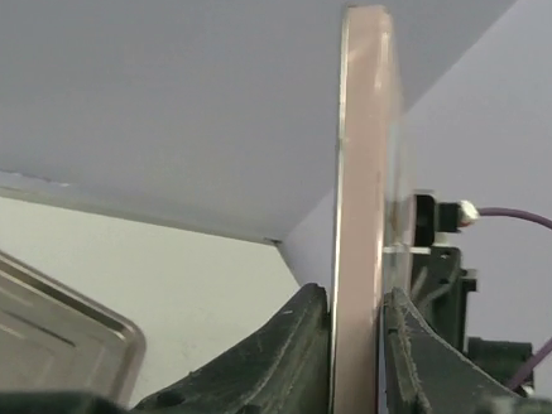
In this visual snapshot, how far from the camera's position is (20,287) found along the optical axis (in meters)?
0.656

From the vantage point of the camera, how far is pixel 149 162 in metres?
0.863

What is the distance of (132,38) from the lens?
0.704 m

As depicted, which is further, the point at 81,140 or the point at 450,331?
the point at 81,140

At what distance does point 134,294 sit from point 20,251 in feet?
0.469

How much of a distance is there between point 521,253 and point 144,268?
570 millimetres

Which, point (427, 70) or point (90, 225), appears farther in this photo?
point (427, 70)

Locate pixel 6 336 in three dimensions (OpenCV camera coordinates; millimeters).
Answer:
(-268, 132, 601)

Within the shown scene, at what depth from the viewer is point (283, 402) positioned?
0.239ft

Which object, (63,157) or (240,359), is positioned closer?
(240,359)

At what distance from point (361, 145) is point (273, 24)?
26.90 inches

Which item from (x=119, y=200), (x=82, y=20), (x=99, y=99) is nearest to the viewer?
(x=82, y=20)

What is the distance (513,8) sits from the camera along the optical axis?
3.015 feet

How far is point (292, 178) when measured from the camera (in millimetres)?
1037

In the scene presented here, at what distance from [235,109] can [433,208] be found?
1.693 feet

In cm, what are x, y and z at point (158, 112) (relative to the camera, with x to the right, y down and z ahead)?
(-15.7, -12.9, 80.4)

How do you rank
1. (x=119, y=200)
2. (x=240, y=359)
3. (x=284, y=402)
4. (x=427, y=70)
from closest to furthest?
1. (x=284, y=402)
2. (x=240, y=359)
3. (x=119, y=200)
4. (x=427, y=70)

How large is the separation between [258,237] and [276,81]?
38.1cm

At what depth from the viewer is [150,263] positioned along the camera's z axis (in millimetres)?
833

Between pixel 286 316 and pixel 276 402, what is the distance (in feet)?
0.149

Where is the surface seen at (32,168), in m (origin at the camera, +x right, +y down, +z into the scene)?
(-0.314, -0.049, 0.787)

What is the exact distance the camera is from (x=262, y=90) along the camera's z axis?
2.774 feet

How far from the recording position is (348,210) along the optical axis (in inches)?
4.85
